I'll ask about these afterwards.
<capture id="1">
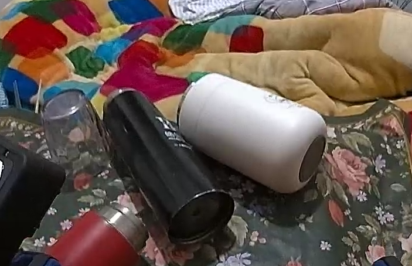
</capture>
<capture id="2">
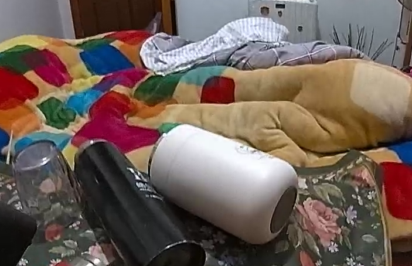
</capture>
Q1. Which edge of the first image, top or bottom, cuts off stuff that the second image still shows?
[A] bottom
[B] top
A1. B

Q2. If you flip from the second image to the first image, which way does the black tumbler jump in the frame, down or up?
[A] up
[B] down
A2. A

